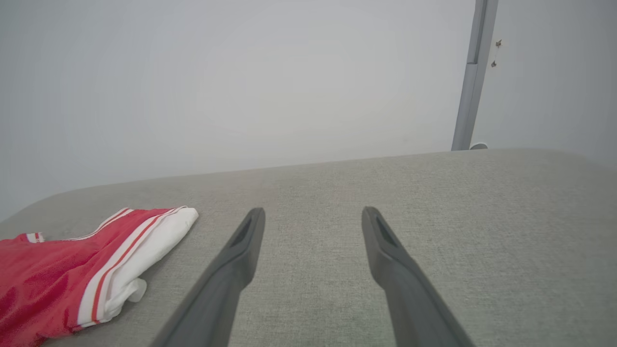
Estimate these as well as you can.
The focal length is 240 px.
Tell me by how much pixel column 424, row 184 is farther from the camera than pixel column 51, row 276. Give it in inches. Just the number. Answer: 4
Tell me by how much pixel column 126, row 160 is farther from the camera than pixel column 424, row 103. Give it in inches. Just the number. Answer: 5
Tell me by how much pixel column 220, row 215 is farther from the camera than pixel column 542, row 317. Give it in inches. Just the number. Answer: 6
From where this photo was taken, how far away is pixel column 450, row 232? Give it in inches. Just the number. Answer: 9
how far away is pixel column 220, row 215 from pixel column 126, row 160
Give it in inches. Just the number. Answer: 19
